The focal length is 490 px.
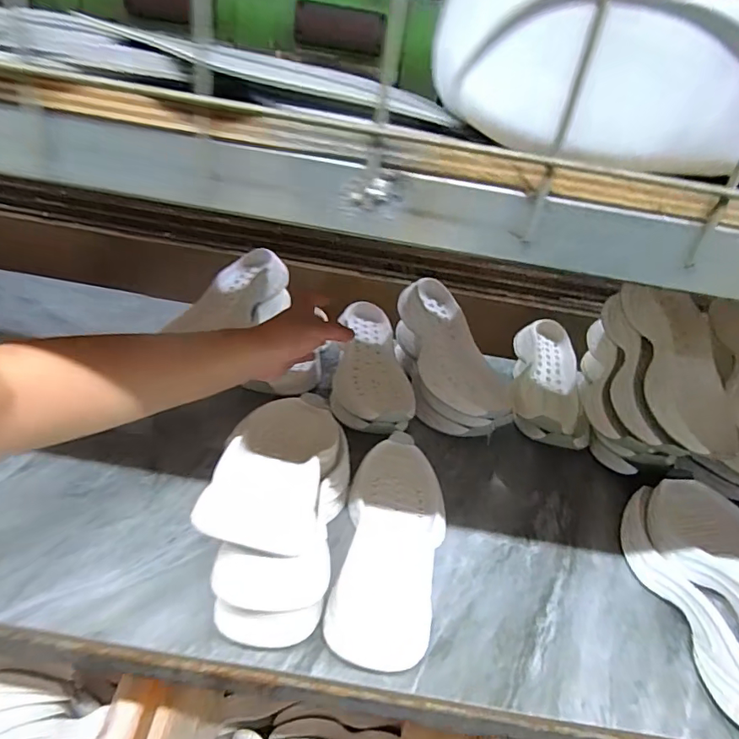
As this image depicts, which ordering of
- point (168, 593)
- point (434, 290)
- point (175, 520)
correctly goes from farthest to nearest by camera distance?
point (434, 290) → point (175, 520) → point (168, 593)

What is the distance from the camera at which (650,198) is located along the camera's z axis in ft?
0.629

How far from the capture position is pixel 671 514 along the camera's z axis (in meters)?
0.560

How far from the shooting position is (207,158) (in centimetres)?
19.7

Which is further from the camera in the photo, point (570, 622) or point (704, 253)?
point (570, 622)

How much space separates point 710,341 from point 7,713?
4.097 feet

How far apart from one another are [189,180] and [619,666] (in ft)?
1.677

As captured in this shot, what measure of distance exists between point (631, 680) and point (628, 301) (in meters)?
0.476

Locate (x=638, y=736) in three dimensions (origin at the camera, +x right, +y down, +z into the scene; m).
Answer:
(0.217, 0.297, 0.393)

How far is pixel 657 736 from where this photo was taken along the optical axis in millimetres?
390

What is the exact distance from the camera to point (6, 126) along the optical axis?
0.197 m

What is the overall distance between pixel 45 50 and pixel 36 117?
2.6 cm

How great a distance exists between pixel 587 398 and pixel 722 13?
61.4cm

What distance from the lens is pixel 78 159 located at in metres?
0.200

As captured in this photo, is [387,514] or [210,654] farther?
[387,514]

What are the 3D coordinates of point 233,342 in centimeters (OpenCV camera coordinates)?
(-12.4, -2.5, 44.3)

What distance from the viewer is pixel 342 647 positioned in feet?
1.321

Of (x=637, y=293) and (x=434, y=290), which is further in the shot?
(x=434, y=290)

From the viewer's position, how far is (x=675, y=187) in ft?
0.612

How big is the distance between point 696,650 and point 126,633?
19.82 inches

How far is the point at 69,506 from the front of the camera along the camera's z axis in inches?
19.55

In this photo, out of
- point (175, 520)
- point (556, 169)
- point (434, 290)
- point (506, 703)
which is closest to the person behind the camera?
point (556, 169)

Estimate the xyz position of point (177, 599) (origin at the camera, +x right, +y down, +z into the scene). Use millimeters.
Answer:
(-170, 204, 430)
